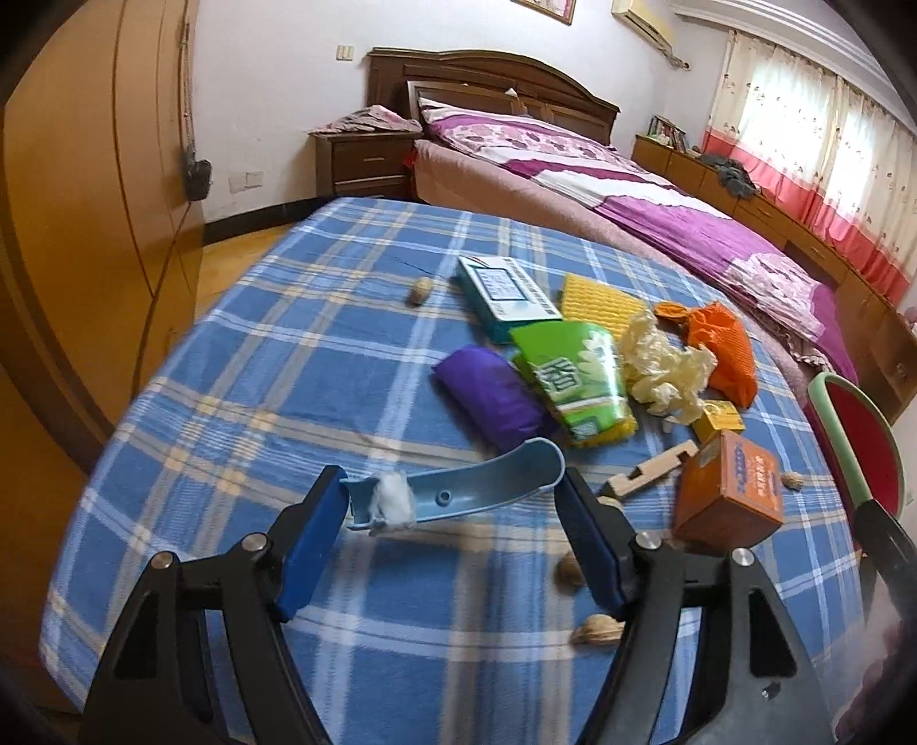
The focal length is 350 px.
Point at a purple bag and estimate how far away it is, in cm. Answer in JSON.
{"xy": [482, 381], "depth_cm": 17.6}
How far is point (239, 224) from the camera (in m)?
1.481
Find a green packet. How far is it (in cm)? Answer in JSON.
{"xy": [571, 360], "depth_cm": 15.8}
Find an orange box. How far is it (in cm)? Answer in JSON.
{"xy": [731, 502], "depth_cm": 11.3}
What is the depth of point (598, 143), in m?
2.019
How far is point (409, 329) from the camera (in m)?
0.228
